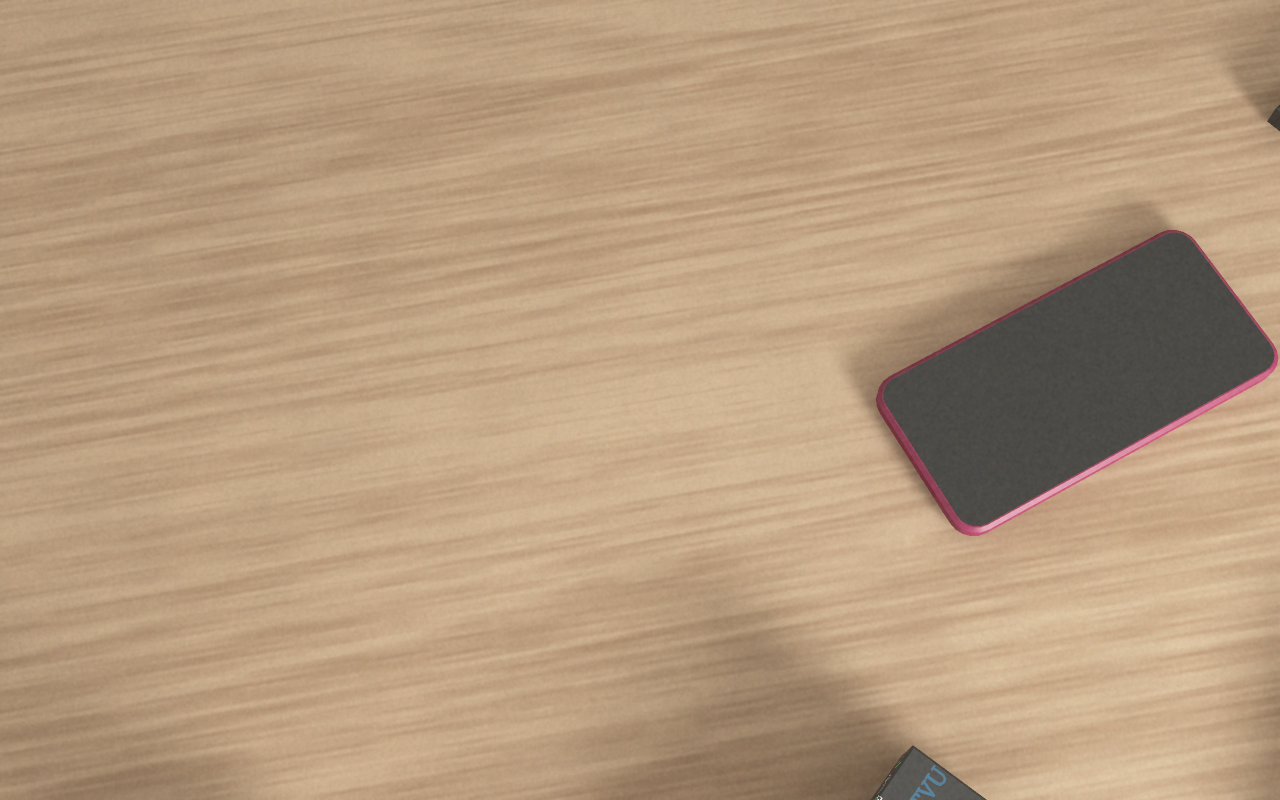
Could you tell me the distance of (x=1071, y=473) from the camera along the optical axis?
54.4 centimetres

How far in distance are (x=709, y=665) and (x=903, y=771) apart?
0.273ft

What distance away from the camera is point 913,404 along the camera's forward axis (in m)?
0.56

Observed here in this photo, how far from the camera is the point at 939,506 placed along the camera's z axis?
0.55 m

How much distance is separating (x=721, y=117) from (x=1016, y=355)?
0.16m

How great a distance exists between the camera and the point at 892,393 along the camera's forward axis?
55.7cm

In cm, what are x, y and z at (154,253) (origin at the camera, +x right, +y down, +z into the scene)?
(-19.8, -6.0, 60.2)

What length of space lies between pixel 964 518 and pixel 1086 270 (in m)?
0.12

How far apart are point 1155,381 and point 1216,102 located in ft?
0.43

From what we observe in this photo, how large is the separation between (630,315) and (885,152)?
0.413 ft

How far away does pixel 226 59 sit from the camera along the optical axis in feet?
2.07

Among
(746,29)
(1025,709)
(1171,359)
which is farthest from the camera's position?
(746,29)

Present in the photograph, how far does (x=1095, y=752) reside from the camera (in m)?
0.52

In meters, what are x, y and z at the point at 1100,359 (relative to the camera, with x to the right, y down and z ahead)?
(0.175, -0.015, 0.558)

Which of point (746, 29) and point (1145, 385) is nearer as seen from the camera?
point (1145, 385)

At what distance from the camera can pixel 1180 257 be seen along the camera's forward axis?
571 millimetres

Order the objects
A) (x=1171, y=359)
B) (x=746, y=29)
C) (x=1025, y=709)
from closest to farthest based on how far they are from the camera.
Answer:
1. (x=1025, y=709)
2. (x=1171, y=359)
3. (x=746, y=29)

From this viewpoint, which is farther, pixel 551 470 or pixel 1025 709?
pixel 551 470

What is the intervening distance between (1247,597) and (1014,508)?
89 mm

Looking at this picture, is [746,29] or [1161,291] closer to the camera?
[1161,291]

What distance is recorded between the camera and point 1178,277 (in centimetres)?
56.8

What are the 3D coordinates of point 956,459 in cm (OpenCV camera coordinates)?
(11.8, 2.2, 54.7)

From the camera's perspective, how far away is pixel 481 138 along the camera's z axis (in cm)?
61.3
